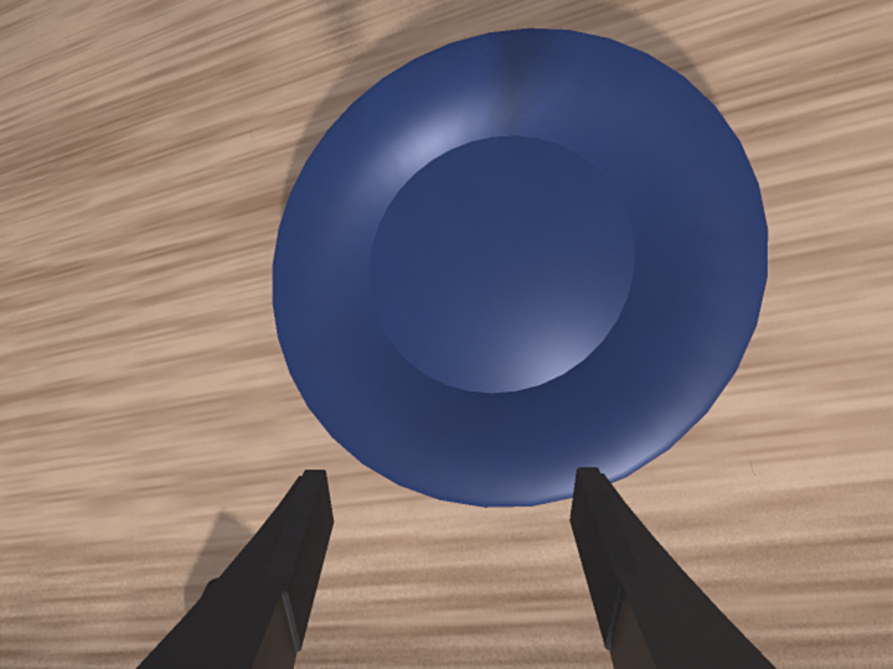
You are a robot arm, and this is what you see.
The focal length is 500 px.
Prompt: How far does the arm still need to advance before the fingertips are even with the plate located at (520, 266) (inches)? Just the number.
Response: 4.5

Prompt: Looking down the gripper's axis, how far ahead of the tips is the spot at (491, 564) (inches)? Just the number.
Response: 1.8

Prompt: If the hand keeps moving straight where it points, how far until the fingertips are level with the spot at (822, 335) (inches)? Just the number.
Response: 2.8

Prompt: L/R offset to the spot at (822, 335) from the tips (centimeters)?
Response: right: 13.9

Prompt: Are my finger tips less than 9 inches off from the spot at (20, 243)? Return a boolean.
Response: False

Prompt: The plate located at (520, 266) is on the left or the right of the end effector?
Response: right

